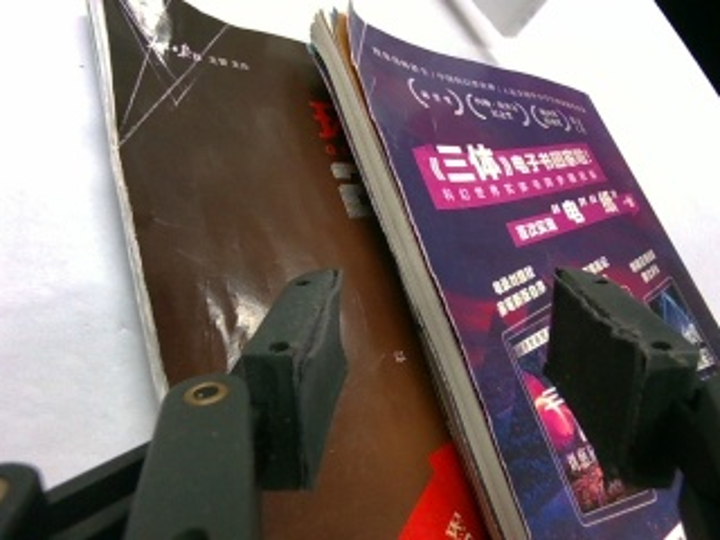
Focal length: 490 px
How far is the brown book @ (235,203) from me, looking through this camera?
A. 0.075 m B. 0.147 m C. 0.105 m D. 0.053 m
B.
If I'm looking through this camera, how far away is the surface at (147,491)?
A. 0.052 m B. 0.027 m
A.
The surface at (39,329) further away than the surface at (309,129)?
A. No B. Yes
A.
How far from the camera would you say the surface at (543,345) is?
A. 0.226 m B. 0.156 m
B.
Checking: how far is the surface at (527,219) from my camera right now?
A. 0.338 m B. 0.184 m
B.
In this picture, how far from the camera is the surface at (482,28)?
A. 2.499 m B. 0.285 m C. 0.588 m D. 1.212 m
B.
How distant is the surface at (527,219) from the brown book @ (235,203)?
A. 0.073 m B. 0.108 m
B.
